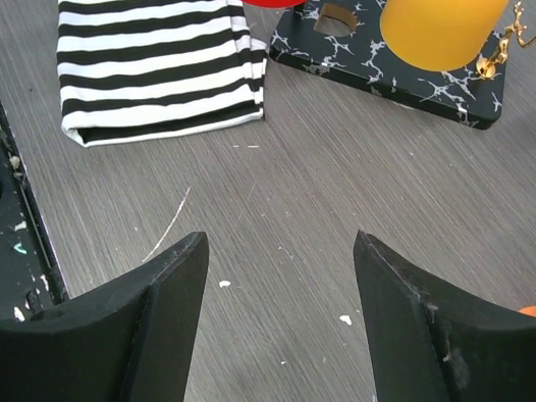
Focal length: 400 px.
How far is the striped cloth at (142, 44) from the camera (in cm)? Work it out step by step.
True size ≈ 21.6 cm
Edges: (57, 45), (264, 43)
Apparent size = √((264 − 57)² + (45 − 43)²) = 207 px
Distance from the camera = focal length × true size / apparent size = 400 × 21.6 / 207 = 41.7 cm
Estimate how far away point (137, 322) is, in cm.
8.0
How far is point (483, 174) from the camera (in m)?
0.411
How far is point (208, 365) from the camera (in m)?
0.310
